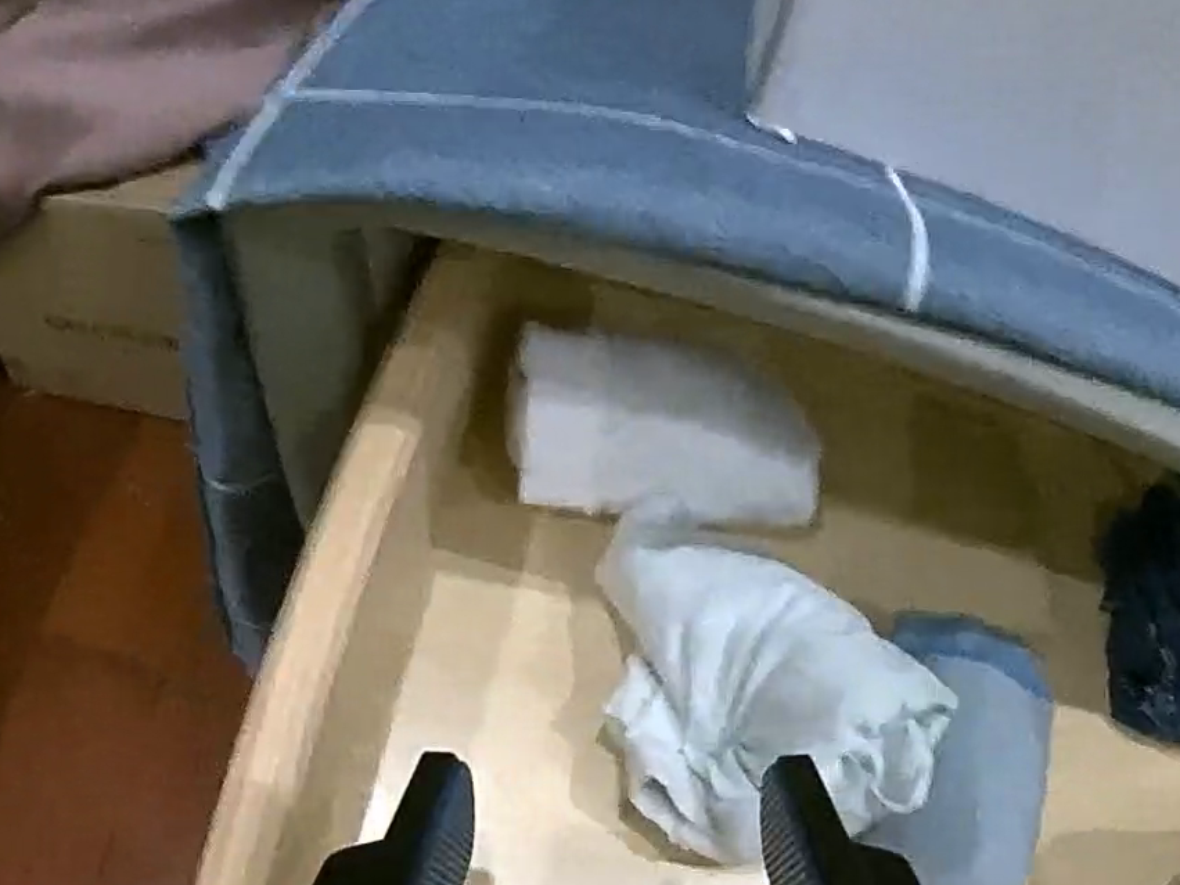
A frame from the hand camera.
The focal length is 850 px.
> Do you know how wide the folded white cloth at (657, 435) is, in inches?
2.1in
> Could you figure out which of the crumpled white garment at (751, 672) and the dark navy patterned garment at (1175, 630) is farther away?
The dark navy patterned garment
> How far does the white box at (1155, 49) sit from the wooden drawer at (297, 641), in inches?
8.4in
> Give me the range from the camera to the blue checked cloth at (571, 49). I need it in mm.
166mm
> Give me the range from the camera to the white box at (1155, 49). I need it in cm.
12.2cm
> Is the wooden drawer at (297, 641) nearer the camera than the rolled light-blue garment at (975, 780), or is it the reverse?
The wooden drawer
